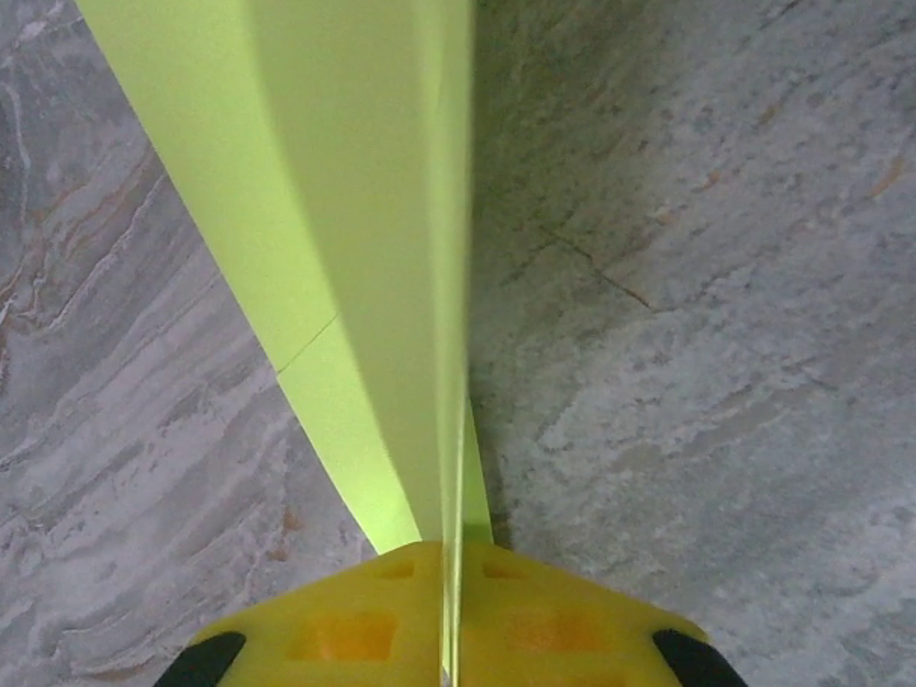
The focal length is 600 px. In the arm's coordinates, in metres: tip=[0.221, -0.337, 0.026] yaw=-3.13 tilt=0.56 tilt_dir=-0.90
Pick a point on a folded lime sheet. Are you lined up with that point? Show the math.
Folded lime sheet: at (358, 245)
Going straight down, the gripper lands at: (465, 557)
Error right in the picture ≈ -0.017 m
Error up in the picture ≈ 0.053 m
Picture right, in the arm's axes = (cos(yaw), sin(yaw)) = (cos(-3.13), sin(-3.13)) = (-1.000, -0.012)
Picture up, in the arm's axes = (-sin(yaw), cos(yaw)) = (0.012, -1.000)
Move = error right × picture right + error up × picture up = -0.017 × (-1.000, -0.012) + 0.053 × (0.012, -1.000) = (0.018, -0.053) m
New position = tip + move = (0.221, -0.337) + (0.018, -0.053) = (0.239, -0.390) m
Distance to move = √(0.018² + (-0.053)²) = 0.056 m
Lined up (within 0.02 m)? 0.056 ≥ 0.02, so no
